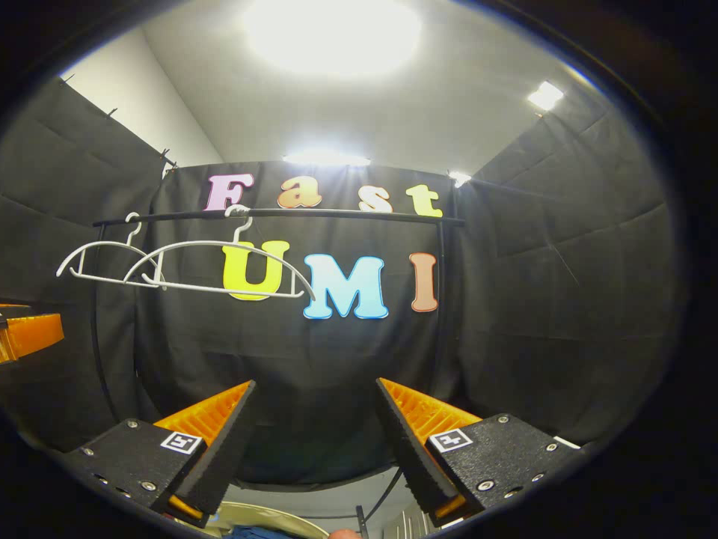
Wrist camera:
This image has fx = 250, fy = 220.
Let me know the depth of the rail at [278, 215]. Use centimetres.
Approximately 42.9 cm.
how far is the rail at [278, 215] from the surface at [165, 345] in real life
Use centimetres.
Approximately 83.5 cm.
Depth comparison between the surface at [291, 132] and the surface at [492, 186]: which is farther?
The surface at [291, 132].
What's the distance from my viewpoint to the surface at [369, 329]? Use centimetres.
Approximately 95.5 cm.
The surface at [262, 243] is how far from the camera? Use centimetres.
Approximately 100.6 cm.
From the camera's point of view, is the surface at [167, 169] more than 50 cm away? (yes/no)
Yes.
